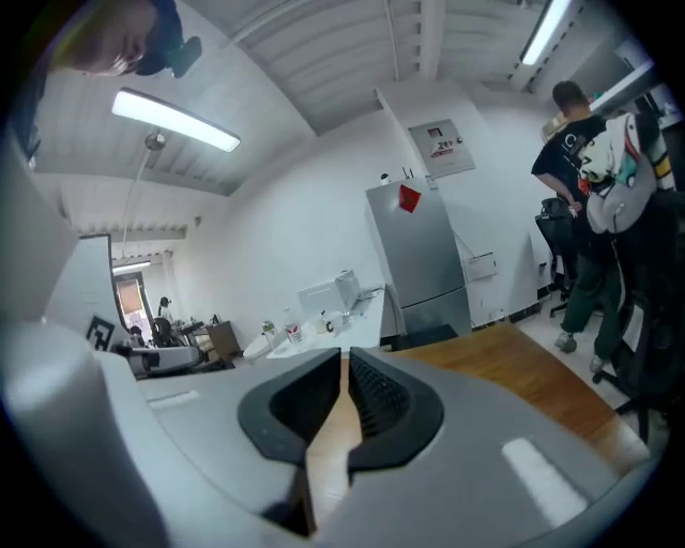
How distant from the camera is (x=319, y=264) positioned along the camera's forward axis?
1839 millimetres

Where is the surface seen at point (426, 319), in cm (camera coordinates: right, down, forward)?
(58.2, 33.4, 104.6)

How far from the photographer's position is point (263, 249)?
6.831 feet

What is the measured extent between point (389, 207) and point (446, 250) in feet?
1.631

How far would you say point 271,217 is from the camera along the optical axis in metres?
1.983

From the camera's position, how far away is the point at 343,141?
62.48 inches

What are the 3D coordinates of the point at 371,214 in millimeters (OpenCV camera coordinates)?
(190, -391, 1052)

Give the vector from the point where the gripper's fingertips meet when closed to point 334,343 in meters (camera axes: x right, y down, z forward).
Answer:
(-0.037, 0.278, 0.612)

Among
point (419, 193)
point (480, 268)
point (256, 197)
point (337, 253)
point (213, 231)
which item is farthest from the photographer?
point (213, 231)

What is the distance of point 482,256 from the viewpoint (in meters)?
1.196

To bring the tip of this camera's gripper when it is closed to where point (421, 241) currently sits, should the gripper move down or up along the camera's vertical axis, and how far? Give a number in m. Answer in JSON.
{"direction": "up", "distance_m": 0.259}

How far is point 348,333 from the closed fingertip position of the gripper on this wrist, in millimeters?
715

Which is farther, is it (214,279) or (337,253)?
(214,279)

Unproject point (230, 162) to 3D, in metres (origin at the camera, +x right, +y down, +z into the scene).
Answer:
(-1.632, -1.589, 1.782)

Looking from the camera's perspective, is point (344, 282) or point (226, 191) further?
point (226, 191)

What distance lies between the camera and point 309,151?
1.716 m

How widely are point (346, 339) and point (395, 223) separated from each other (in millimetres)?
777

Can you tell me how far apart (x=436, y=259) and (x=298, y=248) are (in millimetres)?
1492

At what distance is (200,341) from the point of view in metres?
2.582

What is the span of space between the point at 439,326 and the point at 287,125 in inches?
105.18

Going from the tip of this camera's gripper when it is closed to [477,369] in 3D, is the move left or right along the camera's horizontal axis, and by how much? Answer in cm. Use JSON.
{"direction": "right", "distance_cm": 36.5}

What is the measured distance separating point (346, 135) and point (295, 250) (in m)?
1.521

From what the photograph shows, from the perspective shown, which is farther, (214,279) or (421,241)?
(214,279)

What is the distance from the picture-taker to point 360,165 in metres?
1.566

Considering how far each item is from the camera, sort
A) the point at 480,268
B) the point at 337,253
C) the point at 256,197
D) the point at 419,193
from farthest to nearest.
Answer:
the point at 256,197, the point at 337,253, the point at 480,268, the point at 419,193

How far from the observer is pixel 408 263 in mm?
1028

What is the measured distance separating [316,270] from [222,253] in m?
1.899
